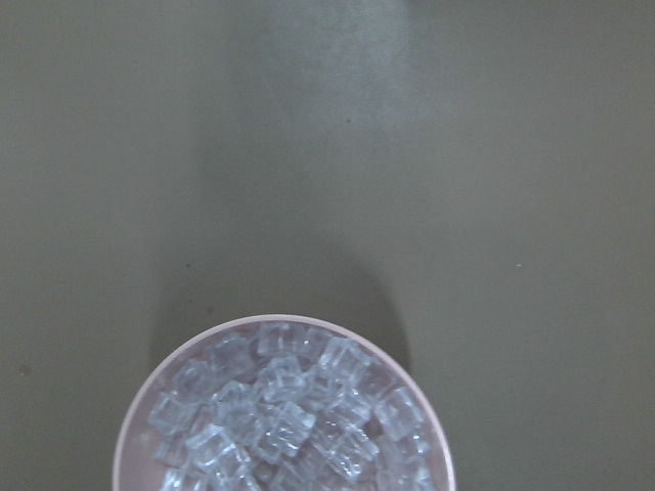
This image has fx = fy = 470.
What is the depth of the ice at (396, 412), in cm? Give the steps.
Physical span: about 2.5 cm
Opposite edges: (386, 396), (409, 431)
Apparent span = sqrt((409 - 386)^2 + (431 - 396)^2) = 42 px
Depth = focal length * physical span / apparent span = 470 * 2.5 / 42 = 28.0 cm
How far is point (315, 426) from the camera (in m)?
0.320
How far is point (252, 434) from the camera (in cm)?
32.2
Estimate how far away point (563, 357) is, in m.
0.355
